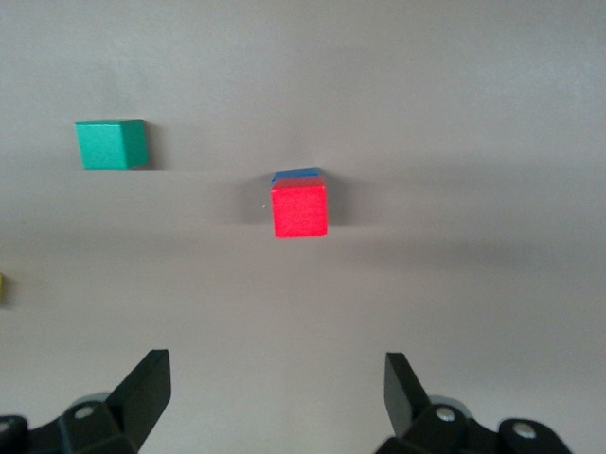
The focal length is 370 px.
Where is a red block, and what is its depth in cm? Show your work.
Location: (298, 210)
Edge pixels: (271, 208), (326, 206)
Apparent size = sqrt((326 - 271)^2 + (208 - 206)^2) = 55 px
True size: about 5.1 cm
Distance = focal length * true size / apparent size = 370 * 5.1 / 55 = 34.3 cm
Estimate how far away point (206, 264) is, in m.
0.458
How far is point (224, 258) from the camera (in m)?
0.455
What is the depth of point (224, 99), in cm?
39.8
